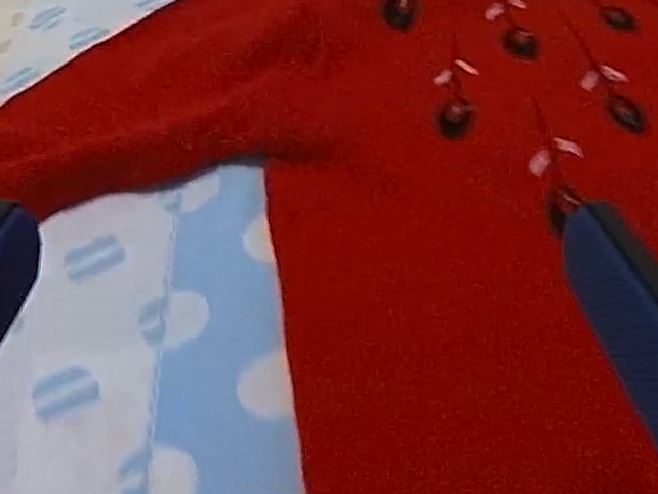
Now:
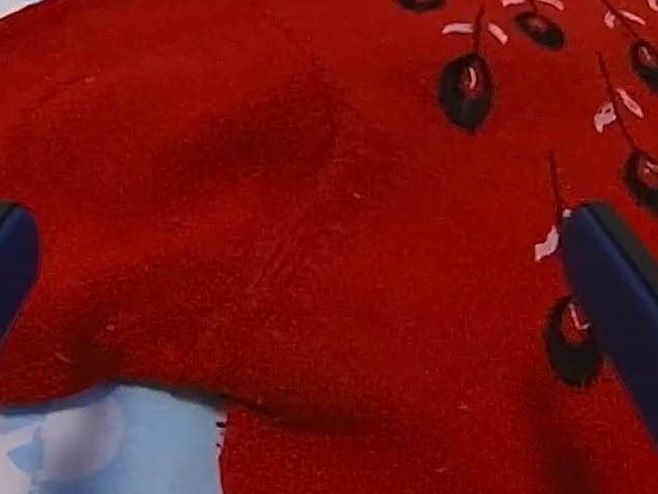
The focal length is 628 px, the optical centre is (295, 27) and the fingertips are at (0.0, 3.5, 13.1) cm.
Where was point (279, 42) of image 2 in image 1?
[292, 2]
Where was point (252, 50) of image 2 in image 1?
[275, 8]
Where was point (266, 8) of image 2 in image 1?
out of view
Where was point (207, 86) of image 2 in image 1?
[252, 31]
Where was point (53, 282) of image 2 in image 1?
[180, 127]
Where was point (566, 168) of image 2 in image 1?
[460, 42]
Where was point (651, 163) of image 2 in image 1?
[523, 32]
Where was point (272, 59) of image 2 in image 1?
[287, 11]
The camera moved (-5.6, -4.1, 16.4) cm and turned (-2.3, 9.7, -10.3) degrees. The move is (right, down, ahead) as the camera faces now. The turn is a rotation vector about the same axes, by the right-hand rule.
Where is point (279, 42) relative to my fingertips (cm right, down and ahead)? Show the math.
In image 1: (292, 2)
Lens distortion: small
With the camera's turn undone = (292, 2) rotated by (2.3, -9.7, 10.3) degrees = (192, -34)
Parallax in x = 192 - 279 = -87 px
Pixels from centre = 192 - 295 = -103 px
Depth = (focal length * move right - pixels from centre * move ahead) / parallax = (628 * (-5.6) - (-103) * 16.4) / (-87) = (-3516.8 - (-1689.2)) / (-87) = -1827.6 / (-87) = 21.0 cm
Right of the camera = (x - centre x) * depth / focal length = (279 - 295) * 21.0 / 628 = -0.5 cm
Down from the camera = (y - centre y) * depth / focal length = (42 - 27) * 21.0 / 628 = 0.5 cm
Offset = (right, down, depth) - fingertips = (-0.5, 0.5, 21.0) - (0.0, 3.5, 13.1) = (-0.5, -3.0, 7.9) cm
Is that point where the fingertips would close? no
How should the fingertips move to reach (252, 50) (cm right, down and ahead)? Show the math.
In image 1: (275, 8)
Lens distortion: small
With the camera's turn undone = (275, 8) rotated by (2.3, -9.7, 10.3) degrees = (174, -31)
Parallax in y = -31 - 50 = -81 px
Pixels from centre = -31 - 27 = -58 px
Depth = (focal length * move down - pixels from centre * move ahead) / parallax = (628 * (-4.1) - (-58) * 16.4) / (-81) = (-2574.8 - (-951.2)) / (-81) = -1623.6 / (-81) = 20.0 cm
Right of the camera = (x - centre x) * depth / focal length = (252 - 295) * 20.0 / 628 = -1.4 cm
Down from the camera = (y - centre y) * depth / focal length = (50 - 27) * 20.0 / 628 = 0.7 cm
Offset = (right, down, depth) - fingertips = (-1.4, 0.7, 20.0) - (0.0, 3.5, 13.1) = (-1.4, -2.8, 6.9) cm
Is that point where the fingertips would close? no
